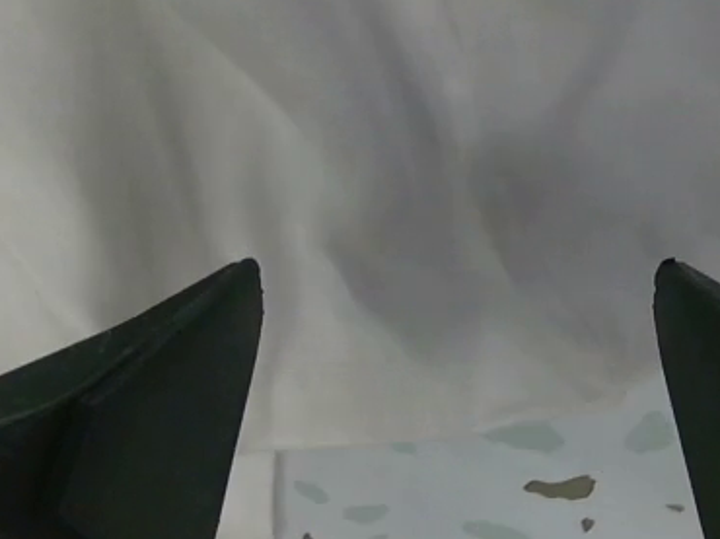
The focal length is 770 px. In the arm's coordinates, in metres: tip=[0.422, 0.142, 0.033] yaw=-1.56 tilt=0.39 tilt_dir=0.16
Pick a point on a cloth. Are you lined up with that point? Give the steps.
Cloth: at (458, 16)
Spot straight below the gripper: (463, 223)
Gap right in the picture ≈ -0.001 m
Gap up in the picture ≈ 0.046 m
Picture right, in the arm's axes = (cos(yaw), sin(yaw)) = (cos(-1.56), sin(-1.56)) = (0.011, -1.000)
Picture up, in the arm's axes = (-sin(yaw), cos(yaw)) = (1.000, 0.011)
Move = gap right · picture right + gap up · picture up = -0.001 · (0.011, -1.000) + 0.046 · (1.000, 0.011) = (0.046, 0.002) m
Target = tip + move = (0.422, 0.142) + (0.046, 0.002) = (0.468, 0.144) m
Length of the move = √(0.046² + 0.002²) = 0.046 m
Lined up (within 0.02 m)? 0.046 ≥ 0.02, so no
